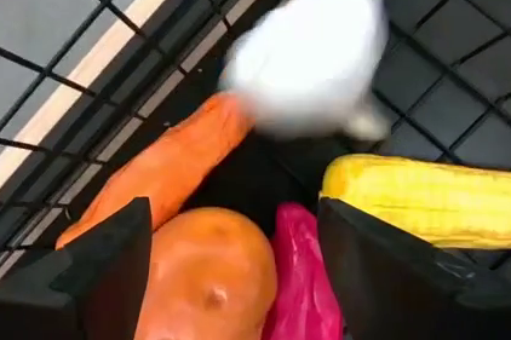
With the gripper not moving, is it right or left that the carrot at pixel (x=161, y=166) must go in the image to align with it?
right
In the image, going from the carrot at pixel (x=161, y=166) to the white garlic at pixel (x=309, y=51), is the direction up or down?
up
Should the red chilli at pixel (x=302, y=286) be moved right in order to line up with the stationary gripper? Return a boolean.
false
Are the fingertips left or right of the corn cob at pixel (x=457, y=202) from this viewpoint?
left
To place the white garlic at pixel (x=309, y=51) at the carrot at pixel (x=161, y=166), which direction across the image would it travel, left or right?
left
